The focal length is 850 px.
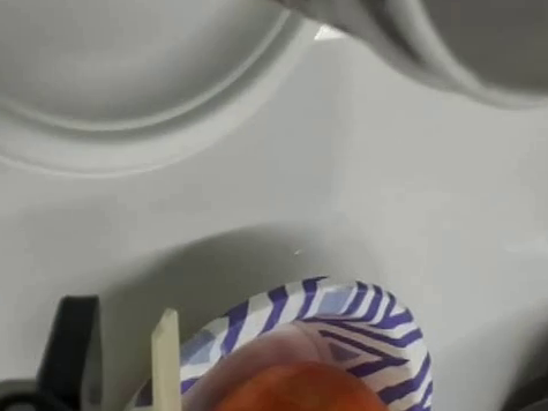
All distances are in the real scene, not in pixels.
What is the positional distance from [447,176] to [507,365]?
12.9cm

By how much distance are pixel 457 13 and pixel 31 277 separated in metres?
0.133

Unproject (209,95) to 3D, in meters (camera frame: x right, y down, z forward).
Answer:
(-0.018, -0.030, 0.231)

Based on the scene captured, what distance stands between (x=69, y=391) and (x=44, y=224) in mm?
107

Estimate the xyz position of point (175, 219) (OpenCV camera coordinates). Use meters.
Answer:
(-0.030, 0.004, 0.250)

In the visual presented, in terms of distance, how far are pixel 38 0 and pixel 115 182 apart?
0.056 metres

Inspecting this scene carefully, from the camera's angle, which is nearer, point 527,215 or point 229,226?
point 229,226

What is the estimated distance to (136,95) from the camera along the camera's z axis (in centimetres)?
22.0

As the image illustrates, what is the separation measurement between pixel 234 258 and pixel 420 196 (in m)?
0.087

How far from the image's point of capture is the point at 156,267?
252mm

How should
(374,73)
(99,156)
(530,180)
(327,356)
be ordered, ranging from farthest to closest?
(530,180) → (327,356) → (374,73) → (99,156)

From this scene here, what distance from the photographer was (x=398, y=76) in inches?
11.55

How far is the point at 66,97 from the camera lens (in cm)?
20.7

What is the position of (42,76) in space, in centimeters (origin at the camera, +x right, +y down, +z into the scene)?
(-5.7, -3.1, 20.2)

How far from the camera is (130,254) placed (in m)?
0.244

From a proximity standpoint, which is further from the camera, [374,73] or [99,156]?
[374,73]

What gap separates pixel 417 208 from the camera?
1.068 ft

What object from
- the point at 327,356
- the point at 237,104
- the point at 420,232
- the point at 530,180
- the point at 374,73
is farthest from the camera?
the point at 530,180

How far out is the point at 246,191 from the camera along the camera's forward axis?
26.5cm

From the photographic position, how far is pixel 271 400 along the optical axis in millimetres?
270

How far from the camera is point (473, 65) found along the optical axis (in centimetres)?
12.4

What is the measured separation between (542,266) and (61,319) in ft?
1.000

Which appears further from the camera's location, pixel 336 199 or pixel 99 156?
pixel 336 199
